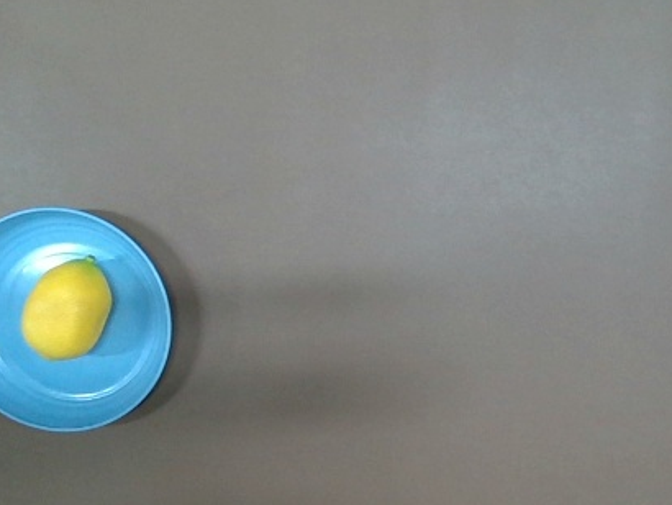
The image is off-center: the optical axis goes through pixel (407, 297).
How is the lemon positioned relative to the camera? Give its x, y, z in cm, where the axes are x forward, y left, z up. 50.6, 27.3, -0.9
